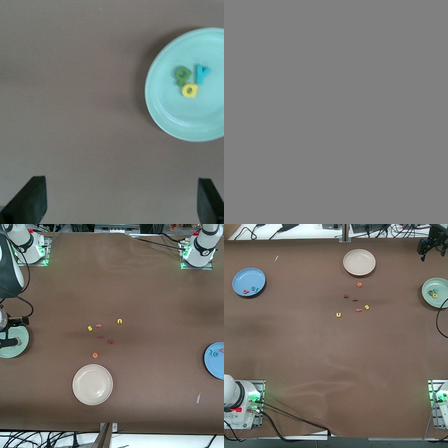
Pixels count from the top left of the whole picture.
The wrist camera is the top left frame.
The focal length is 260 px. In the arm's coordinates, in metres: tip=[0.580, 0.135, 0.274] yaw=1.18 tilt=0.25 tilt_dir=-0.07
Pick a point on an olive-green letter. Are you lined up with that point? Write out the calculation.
Olive-green letter: at (182, 72)
Spot straight below the gripper: (119, 69)
Error right in the image ~ 0.104 m
Error up in the image ~ -0.009 m
Image right, in the arm's axes = (cos(yaw), sin(yaw)) = (cos(1.18), sin(1.18)) = (0.381, 0.925)
Image up, in the arm's axes = (-sin(yaw), cos(yaw)) = (-0.925, 0.381)
Move = error right * image right + error up * image up = 0.104 * (0.381, 0.925) + (-0.009) * (-0.925, 0.381) = (0.048, 0.093) m
Target = tip + move = (0.580, 0.135) + (0.048, 0.093) = (0.628, 0.228) m
Length of the move = sqrt(0.048**2 + 0.093**2) = 0.105 m
Lined up (within 0.02 m)? 0.105 >= 0.02, so no
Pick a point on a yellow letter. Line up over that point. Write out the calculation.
Yellow letter: at (190, 90)
Spot straight below the gripper: (119, 69)
Error right in the image ~ 0.119 m
Error up in the image ~ -0.040 m
Image right, in the arm's axes = (cos(yaw), sin(yaw)) = (cos(1.18), sin(1.18)) = (0.381, 0.925)
Image up, in the arm's axes = (-sin(yaw), cos(yaw)) = (-0.925, 0.381)
Move = error right * image right + error up * image up = 0.119 * (0.381, 0.925) + (-0.040) * (-0.925, 0.381) = (0.082, 0.095) m
Target = tip + move = (0.580, 0.135) + (0.082, 0.095) = (0.662, 0.230) m
Length of the move = sqrt(0.082**2 + 0.095**2) = 0.125 m
Already lined up (within 0.02 m)? 0.125 >= 0.02, so no
